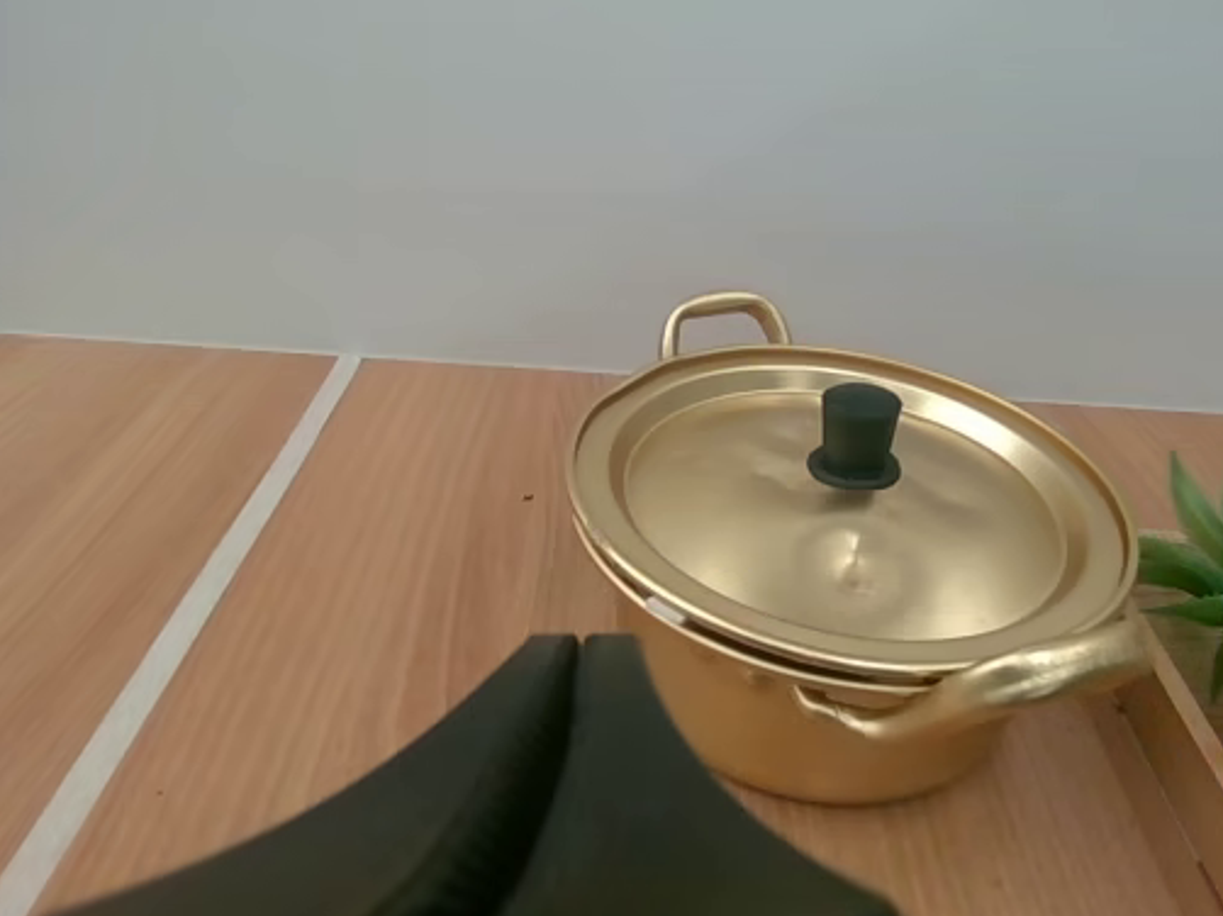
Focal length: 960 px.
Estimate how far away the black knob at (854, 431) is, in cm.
28.7
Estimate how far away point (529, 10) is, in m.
0.404
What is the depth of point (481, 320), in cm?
48.4
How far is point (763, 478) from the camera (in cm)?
28.6
